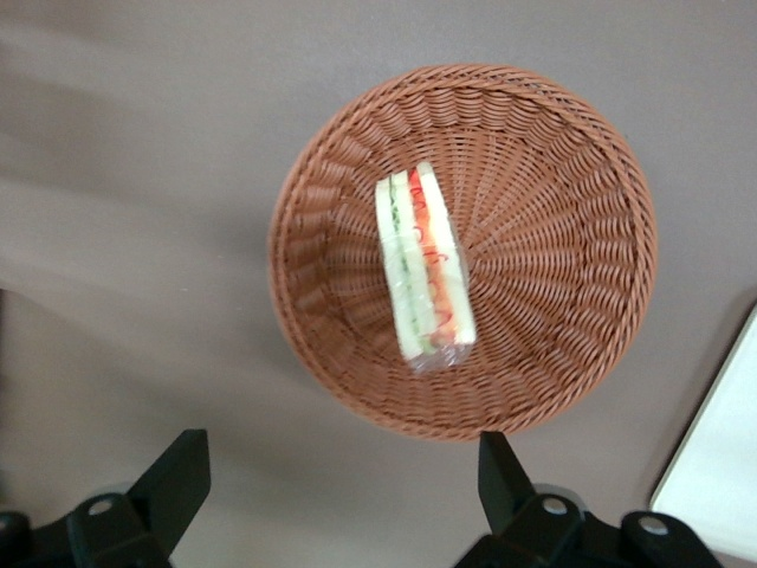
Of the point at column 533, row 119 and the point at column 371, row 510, the point at column 371, row 510 is lower.
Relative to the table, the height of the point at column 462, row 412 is 4.2 centimetres.
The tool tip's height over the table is 25.6 centimetres.
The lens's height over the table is 40.0 centimetres.
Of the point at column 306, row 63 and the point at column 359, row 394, the point at column 359, row 394 is higher.
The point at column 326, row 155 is 5.0 centimetres above the table.
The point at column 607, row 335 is 5.2 centimetres above the table.
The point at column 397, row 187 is 4.7 centimetres above the table.
